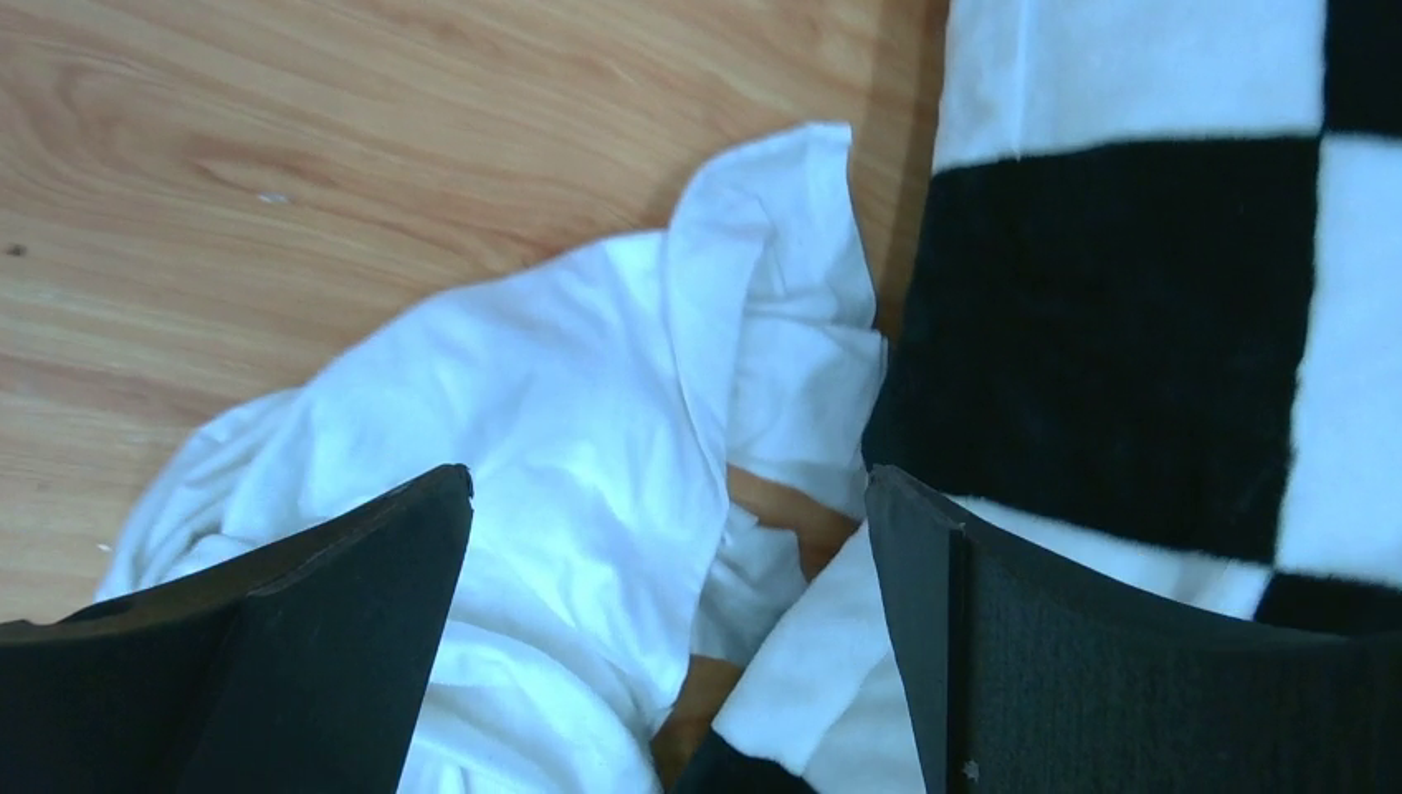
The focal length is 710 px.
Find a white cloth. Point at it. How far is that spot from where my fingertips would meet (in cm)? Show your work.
Where the fingertips would meet: at (665, 486), depth ≈ 14.9 cm
White cloth: at (673, 354), depth ≈ 31.0 cm
Ahead = object depth − fingertip depth = 31.0 − 14.9 = 16.1 cm
Right of the fingertips ≈ -0.3 cm
Down from the fingertips ≈ -3.6 cm
Total distance = √(ahead² + right² + down²) = √(16.1² + (-0.3)² + (-3.6)²) = 16.5 cm
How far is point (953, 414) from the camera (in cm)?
28.5
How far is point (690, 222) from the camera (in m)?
0.309
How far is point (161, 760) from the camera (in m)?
0.065
